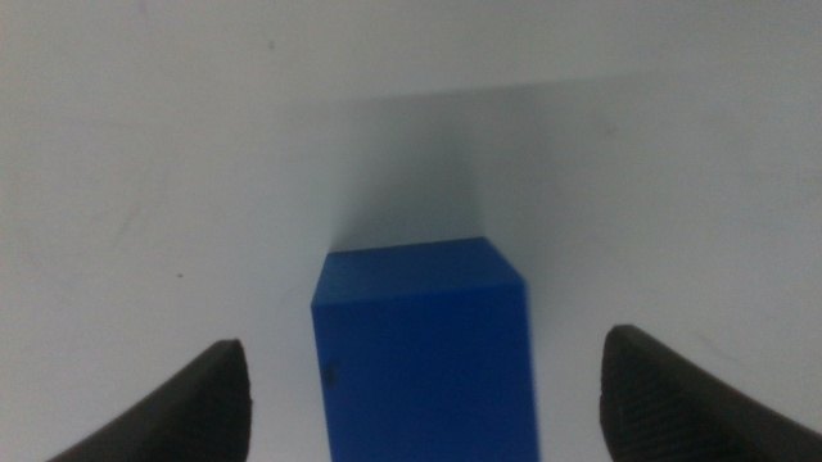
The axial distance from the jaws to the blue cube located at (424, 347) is 1 cm.
